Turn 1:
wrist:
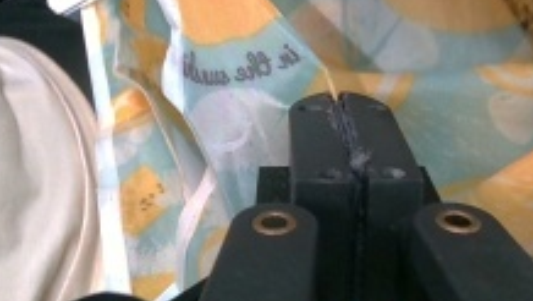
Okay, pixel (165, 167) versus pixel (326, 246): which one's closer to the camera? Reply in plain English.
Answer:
The nearer to the camera, of pixel (165, 167) and pixel (326, 246), is pixel (326, 246).
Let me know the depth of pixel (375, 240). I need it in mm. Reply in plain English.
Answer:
The distance from the camera to pixel (375, 240) is 83 mm.
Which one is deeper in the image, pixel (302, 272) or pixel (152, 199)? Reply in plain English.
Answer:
In terms of distance to the camera, between pixel (152, 199) and pixel (302, 272) the larger belongs to pixel (152, 199).
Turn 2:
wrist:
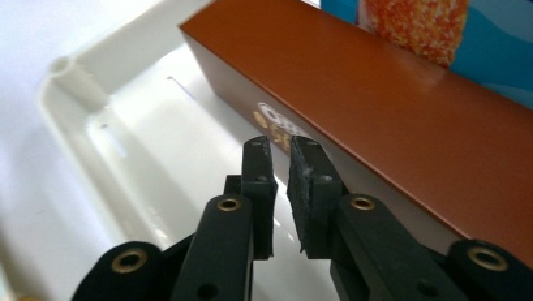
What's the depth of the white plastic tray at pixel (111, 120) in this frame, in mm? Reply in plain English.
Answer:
The white plastic tray at pixel (111, 120) lies at roughly 191 mm from the camera.
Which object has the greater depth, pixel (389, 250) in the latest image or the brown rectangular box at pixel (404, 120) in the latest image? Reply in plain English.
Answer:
Of pixel (389, 250) in the latest image and the brown rectangular box at pixel (404, 120) in the latest image, the more distant from the viewpoint is the brown rectangular box at pixel (404, 120) in the latest image.
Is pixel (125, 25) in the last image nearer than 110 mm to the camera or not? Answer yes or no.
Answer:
no
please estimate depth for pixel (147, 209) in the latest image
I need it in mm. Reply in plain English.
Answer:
The camera depth at pixel (147, 209) in the latest image is 154 mm.
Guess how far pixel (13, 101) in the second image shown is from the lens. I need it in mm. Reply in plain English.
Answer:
The estimated depth of pixel (13, 101) in the second image shown from the camera is 221 mm.
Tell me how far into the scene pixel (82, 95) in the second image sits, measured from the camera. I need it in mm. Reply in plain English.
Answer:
By my estimate, pixel (82, 95) in the second image is 184 mm from the camera.
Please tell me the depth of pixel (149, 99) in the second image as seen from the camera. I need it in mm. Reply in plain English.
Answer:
The camera is separated from pixel (149, 99) in the second image by 194 mm.
